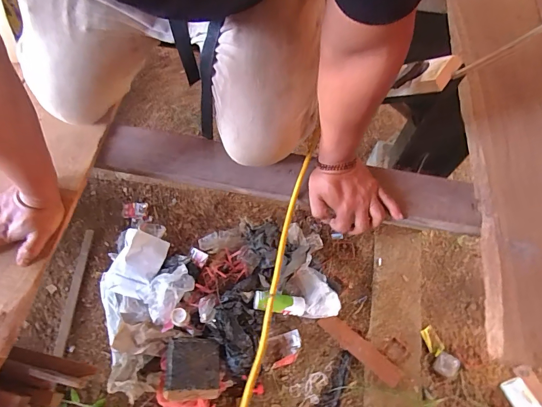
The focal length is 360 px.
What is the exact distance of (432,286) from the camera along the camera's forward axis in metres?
1.447

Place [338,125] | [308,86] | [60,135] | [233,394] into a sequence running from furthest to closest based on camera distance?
[233,394] → [60,135] → [308,86] → [338,125]

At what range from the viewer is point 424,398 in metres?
1.247

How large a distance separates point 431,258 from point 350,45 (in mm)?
1321

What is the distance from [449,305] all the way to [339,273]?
42.3cm

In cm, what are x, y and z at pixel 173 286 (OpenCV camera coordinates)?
(-34.3, 29.2, 125.6)

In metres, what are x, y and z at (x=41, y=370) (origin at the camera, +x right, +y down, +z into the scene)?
(-0.315, 0.229, 0.475)

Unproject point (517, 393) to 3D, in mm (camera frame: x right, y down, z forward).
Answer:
(792, 613, 1239)

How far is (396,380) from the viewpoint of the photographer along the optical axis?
1.266 metres

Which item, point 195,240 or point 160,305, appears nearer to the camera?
point 160,305

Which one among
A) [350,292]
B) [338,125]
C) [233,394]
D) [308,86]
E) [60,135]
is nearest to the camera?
[338,125]

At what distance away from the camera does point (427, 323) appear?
1369 millimetres

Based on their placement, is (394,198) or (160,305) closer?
(394,198)

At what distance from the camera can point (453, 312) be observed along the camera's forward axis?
1.428m

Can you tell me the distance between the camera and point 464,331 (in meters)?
1.378

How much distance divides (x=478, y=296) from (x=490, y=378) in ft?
0.924

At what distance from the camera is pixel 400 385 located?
1.258 metres

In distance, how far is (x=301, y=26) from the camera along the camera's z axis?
0.490 metres

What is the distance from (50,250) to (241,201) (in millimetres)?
1047

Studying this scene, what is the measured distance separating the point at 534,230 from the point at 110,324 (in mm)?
1225

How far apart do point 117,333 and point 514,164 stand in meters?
1.225

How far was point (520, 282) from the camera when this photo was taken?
542mm

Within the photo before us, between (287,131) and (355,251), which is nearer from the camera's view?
(287,131)
